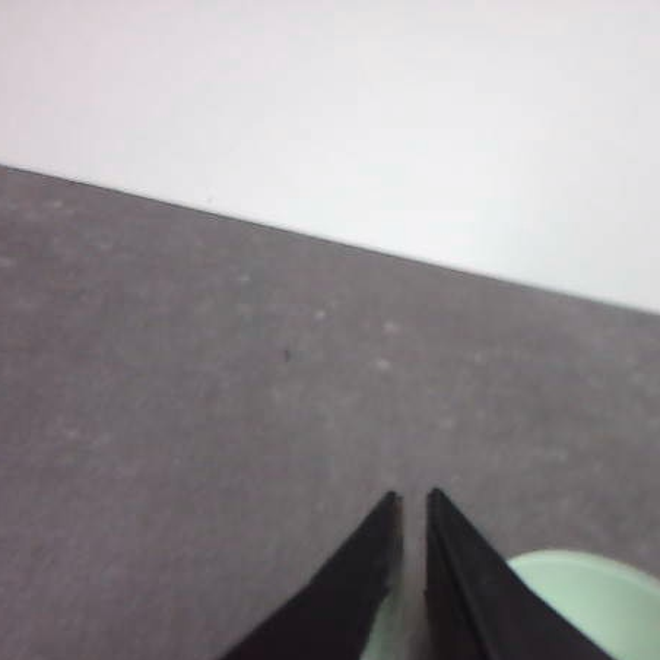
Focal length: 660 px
Reaching the green bowl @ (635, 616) means the fingers travel 102 mm right, 155 mm down and 143 mm forward.
